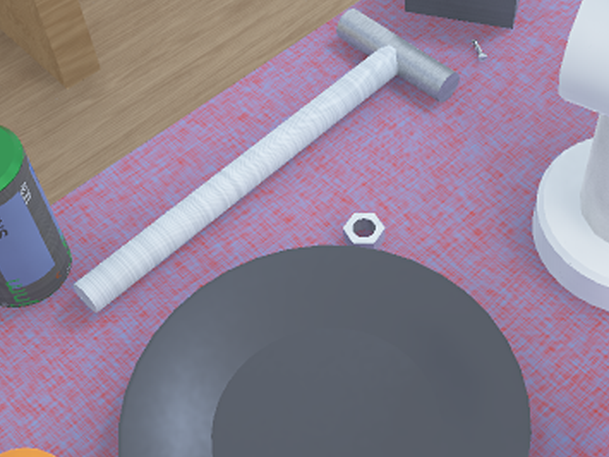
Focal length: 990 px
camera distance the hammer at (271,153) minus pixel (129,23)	-1.39 m.
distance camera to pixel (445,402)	0.62 m.
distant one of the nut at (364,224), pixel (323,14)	Pixel (323,14).
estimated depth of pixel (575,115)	0.77 m.
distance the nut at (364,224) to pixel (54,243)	0.21 m.
